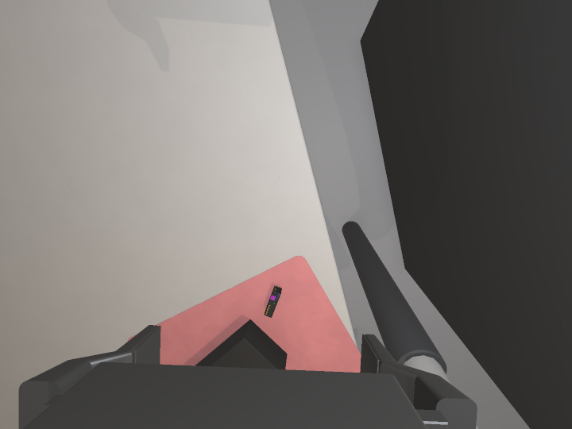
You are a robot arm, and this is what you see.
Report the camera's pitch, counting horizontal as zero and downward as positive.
75°
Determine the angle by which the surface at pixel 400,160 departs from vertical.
0°
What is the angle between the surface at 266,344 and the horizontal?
90°
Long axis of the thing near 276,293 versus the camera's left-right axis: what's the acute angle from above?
71°
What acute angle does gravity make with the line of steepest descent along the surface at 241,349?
90°
